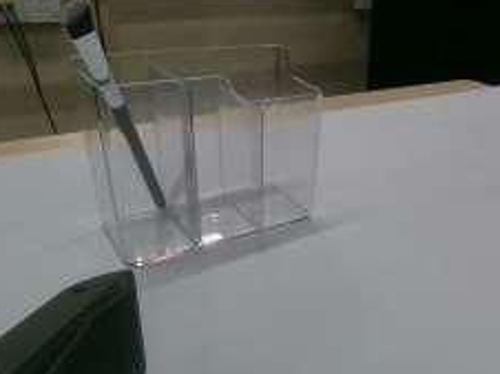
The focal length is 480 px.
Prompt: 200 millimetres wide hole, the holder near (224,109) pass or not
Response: Yes.

